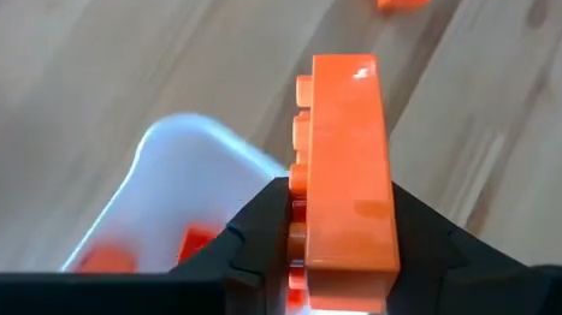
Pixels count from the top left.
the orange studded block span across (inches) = 0.9
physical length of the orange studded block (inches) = 2.6
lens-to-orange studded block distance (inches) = 3.3
